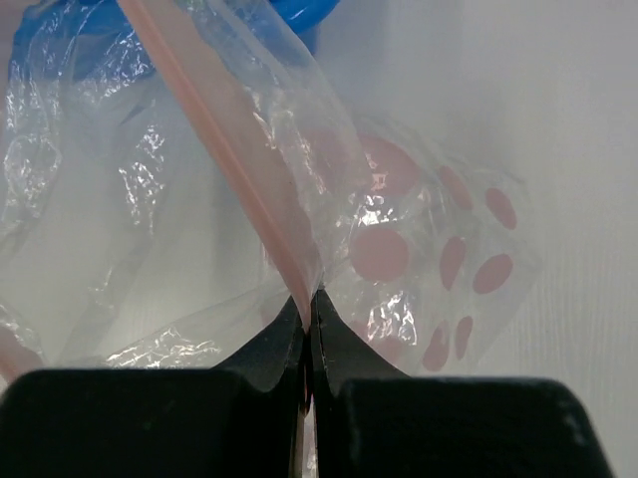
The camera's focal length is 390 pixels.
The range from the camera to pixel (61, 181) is 13.4 in.
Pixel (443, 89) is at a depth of 12.4 in.
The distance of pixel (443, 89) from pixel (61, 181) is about 13.2 in.
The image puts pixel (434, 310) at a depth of 12.1 in.
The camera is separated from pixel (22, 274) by 13.5 in.
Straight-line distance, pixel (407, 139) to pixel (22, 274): 13.9 in.
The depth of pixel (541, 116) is 12.1 in.
